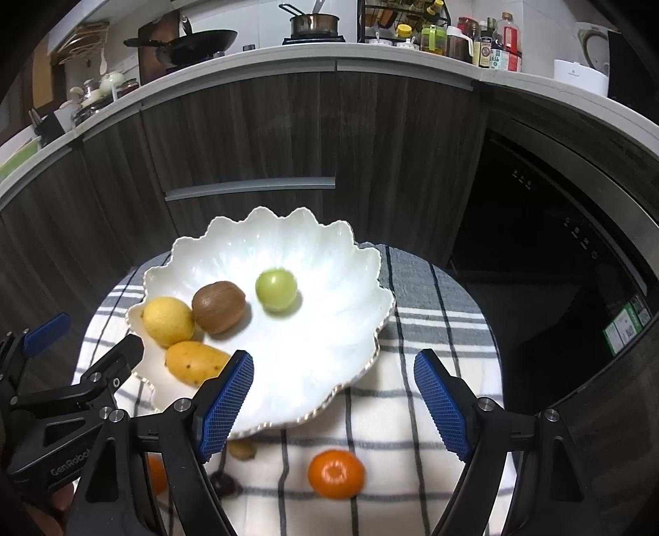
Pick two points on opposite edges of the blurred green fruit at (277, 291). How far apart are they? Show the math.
Real size ≈ 4.7 cm
Edge pixels: (257, 298), (297, 286)
Apparent size = √((297 − 257)² + (298 − 286)²) = 42 px
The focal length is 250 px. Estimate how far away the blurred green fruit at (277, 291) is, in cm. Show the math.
Distance = focal length × real size / apparent size = 250 × 4.7 / 42 = 28.0 cm
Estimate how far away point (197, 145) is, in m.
0.591
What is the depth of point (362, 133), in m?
0.584
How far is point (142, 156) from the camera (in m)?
0.581
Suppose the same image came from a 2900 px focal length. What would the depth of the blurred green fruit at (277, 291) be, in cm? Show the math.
Distance = focal length × real size / apparent size = 2900 × 4.7 / 42 = 324.5 cm
